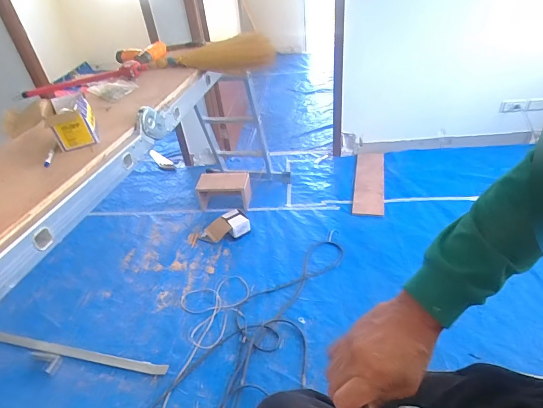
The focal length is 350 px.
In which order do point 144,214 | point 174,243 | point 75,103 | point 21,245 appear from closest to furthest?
point 21,245
point 75,103
point 174,243
point 144,214

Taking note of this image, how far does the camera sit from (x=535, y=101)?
1.997m

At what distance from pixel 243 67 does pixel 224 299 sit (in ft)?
3.245

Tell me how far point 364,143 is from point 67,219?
6.536 ft

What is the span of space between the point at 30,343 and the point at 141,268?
53.4cm

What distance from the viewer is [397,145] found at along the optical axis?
2342 mm

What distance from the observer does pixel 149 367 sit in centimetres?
135.1

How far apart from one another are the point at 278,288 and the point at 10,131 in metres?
1.157

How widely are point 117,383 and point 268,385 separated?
57.1 cm

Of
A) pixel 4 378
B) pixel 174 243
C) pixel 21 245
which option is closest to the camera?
pixel 21 245

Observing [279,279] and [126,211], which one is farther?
[126,211]

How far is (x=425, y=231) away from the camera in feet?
5.986

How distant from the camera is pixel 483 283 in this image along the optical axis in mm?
378

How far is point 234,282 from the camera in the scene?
164.2 cm

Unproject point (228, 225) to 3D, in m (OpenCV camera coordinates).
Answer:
(-0.226, 0.114, 1.858)

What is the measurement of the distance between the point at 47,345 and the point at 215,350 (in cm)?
70.4

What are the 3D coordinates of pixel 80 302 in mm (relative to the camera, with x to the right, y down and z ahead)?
(-891, 462, 1635)

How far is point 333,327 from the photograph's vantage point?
143.9 centimetres

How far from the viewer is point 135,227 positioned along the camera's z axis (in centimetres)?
204.7

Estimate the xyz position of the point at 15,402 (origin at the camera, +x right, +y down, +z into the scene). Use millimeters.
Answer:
(-932, 722, 1274)

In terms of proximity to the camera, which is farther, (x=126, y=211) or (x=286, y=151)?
(x=286, y=151)

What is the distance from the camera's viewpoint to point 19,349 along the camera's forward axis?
143.4 cm

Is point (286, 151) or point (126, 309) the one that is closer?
point (126, 309)
